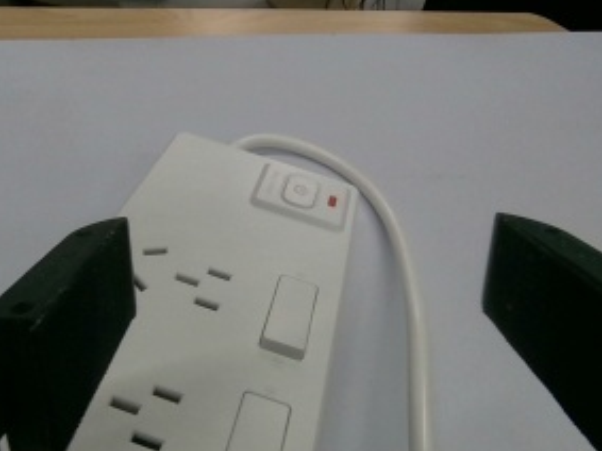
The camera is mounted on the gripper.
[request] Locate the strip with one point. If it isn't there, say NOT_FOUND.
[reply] [237, 311]
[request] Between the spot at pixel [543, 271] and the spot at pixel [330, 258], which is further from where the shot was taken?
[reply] The spot at pixel [330, 258] is further away.
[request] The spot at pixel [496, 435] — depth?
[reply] About 16.8 cm from the camera.
